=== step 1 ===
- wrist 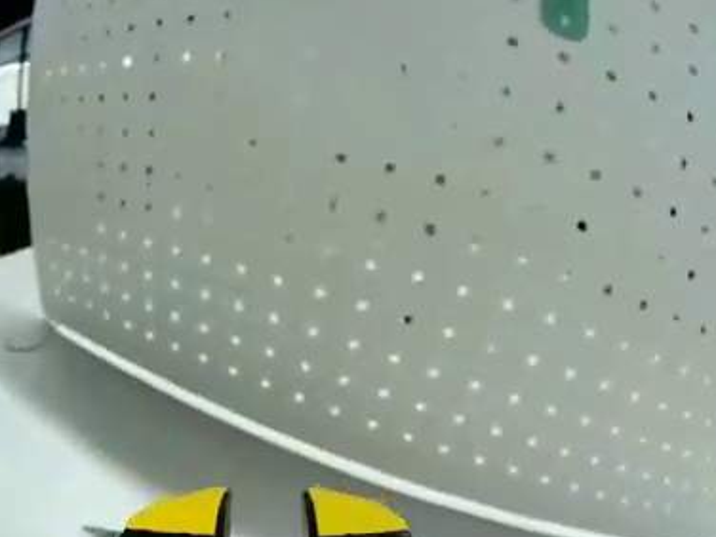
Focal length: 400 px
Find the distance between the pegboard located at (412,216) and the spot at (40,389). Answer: Looks like 31.1 centimeters.
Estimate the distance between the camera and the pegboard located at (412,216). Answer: About 20.1 centimeters from the camera.
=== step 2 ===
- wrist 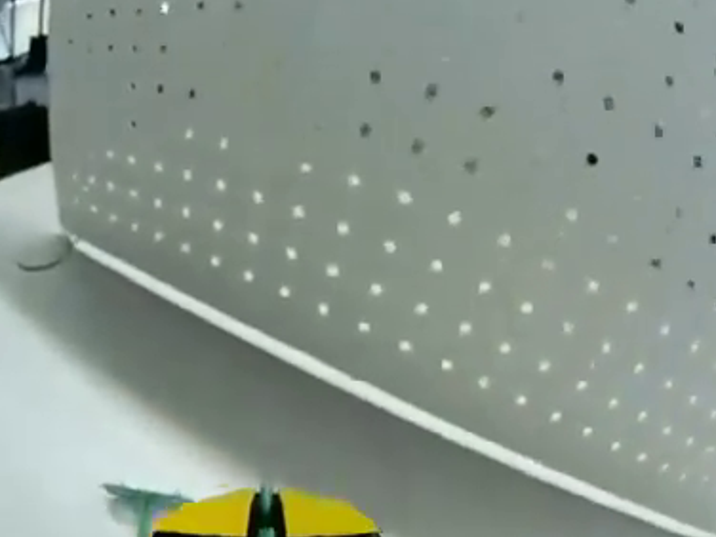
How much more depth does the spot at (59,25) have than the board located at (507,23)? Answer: It's 6.6 centimeters deeper.
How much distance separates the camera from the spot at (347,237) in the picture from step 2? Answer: 20.7 centimeters from the camera.
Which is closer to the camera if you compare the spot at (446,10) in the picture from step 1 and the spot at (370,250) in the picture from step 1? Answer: The spot at (446,10) in the picture from step 1 is in front.
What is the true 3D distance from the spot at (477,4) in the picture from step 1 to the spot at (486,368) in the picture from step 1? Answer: It comes to 18.7 centimeters.
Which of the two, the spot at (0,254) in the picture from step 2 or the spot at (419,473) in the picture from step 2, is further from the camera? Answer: The spot at (0,254) in the picture from step 2 is further.
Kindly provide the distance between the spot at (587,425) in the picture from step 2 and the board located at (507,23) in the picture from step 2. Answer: ~20.9 centimeters
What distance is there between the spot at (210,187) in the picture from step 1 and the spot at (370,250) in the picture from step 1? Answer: It's about 10.2 centimeters.
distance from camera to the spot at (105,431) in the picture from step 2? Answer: The spot at (105,431) in the picture from step 2 sits about 17.1 centimeters away.
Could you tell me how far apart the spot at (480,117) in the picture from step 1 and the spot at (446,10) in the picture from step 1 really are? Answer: Looks like 5.5 centimeters.
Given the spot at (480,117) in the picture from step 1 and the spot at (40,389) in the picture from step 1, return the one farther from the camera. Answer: I'd go with the spot at (40,389) in the picture from step 1.
